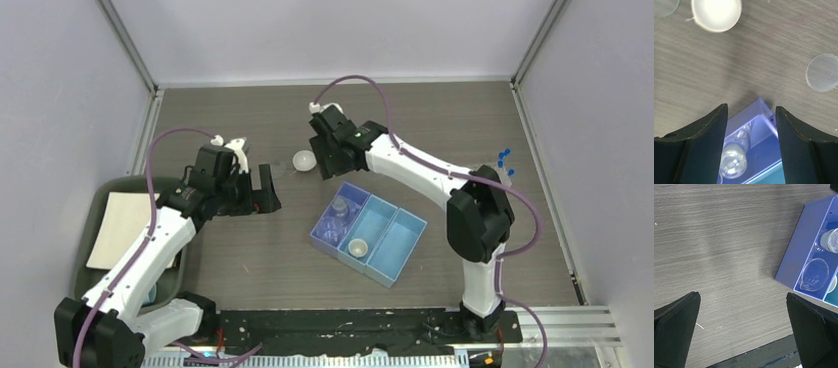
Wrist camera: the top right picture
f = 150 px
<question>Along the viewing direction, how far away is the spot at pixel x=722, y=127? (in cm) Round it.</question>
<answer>Roughly 13 centimeters</answer>
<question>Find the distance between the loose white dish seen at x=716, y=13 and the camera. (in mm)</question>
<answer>Roughly 209 millimeters</answer>
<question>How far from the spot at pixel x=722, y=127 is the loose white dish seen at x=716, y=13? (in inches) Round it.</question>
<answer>Roughly 6 inches</answer>
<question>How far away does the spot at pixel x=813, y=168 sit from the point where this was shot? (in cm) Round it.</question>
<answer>Roughly 6 centimeters</answer>
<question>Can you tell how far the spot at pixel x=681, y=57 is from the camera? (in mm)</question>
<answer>Roughly 239 millimeters</answer>
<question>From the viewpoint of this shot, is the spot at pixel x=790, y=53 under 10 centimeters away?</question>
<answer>No</answer>
